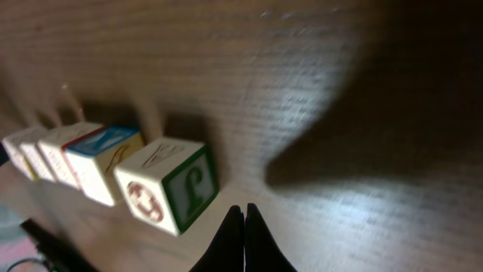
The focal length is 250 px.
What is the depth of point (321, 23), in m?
0.066
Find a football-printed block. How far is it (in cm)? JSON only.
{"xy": [164, 176], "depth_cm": 9.2}
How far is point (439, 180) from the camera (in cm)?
6.8
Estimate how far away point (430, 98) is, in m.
0.060
